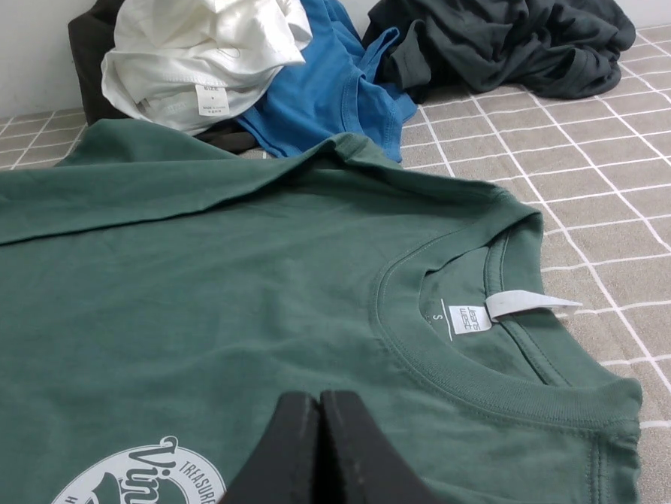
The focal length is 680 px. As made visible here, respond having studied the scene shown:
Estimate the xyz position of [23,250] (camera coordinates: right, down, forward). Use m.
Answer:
(-0.235, -0.001, 0.503)

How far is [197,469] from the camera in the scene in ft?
1.01

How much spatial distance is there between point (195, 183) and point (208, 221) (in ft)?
0.13

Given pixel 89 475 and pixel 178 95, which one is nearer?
pixel 89 475

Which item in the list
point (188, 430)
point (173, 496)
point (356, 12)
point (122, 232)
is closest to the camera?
point (173, 496)

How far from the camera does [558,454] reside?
0.29 meters

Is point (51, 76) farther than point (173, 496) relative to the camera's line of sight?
Yes

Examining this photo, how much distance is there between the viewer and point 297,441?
9.4cm

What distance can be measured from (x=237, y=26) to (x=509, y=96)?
0.845 feet

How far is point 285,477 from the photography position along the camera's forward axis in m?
0.09

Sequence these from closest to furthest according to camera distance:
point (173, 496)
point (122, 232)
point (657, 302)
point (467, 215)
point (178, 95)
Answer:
point (173, 496), point (657, 302), point (467, 215), point (122, 232), point (178, 95)

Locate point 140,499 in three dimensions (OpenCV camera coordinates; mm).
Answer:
(-86, 109, 296)

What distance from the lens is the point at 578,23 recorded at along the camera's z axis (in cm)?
64.8

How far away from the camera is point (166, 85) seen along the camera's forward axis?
23.31 inches

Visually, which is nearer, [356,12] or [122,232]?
[122,232]

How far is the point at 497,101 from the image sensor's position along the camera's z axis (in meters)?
0.64

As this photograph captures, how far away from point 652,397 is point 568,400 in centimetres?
4.0

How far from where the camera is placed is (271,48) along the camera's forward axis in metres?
0.59

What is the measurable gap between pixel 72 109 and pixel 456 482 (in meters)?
0.68

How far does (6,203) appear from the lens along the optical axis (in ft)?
1.77

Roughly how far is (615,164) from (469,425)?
0.929ft

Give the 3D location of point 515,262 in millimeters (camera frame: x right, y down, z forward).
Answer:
(107, 7, 411)

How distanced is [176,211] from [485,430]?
0.31 metres
